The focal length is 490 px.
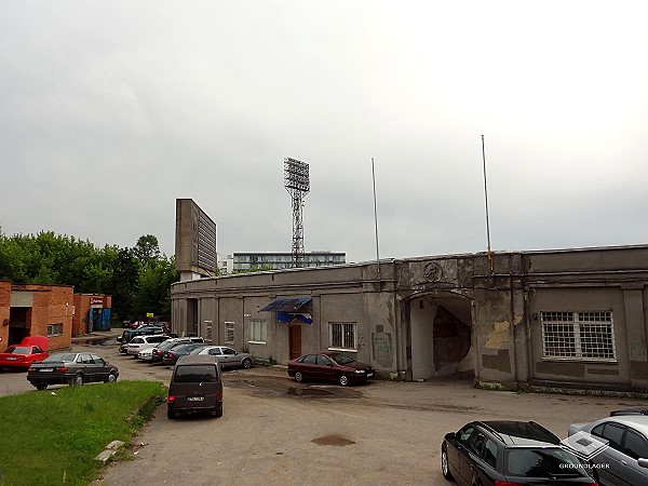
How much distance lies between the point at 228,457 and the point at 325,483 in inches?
112

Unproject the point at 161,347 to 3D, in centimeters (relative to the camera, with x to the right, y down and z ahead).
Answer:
(-1076, 690, 3272)

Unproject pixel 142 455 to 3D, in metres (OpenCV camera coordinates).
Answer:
(-4.23, 4.93, 11.49)

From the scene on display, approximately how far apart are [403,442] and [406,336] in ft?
38.0

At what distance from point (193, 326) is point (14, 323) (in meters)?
14.1

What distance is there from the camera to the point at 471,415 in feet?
52.3

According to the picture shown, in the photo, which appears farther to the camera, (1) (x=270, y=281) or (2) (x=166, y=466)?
(1) (x=270, y=281)

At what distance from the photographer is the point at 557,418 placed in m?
15.1

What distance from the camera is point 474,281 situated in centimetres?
2162

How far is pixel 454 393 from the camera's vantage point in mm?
20172

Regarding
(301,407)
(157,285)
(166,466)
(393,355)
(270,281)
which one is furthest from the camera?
(157,285)

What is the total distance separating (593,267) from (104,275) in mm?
69873

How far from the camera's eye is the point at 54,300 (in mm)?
39750

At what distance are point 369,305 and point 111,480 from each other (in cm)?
1639

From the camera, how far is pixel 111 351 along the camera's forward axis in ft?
140

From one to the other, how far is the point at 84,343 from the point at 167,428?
40.9 m

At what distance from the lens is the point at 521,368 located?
2017 cm

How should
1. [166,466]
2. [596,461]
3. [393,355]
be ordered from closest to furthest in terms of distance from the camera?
[596,461] → [166,466] → [393,355]

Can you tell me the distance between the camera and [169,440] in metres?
13.0

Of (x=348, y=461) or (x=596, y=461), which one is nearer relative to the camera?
(x=596, y=461)

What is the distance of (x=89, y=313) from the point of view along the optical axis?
212 feet

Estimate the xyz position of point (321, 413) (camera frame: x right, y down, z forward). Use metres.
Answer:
(-0.09, 5.67, 16.48)

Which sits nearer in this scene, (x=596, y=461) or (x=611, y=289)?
(x=596, y=461)
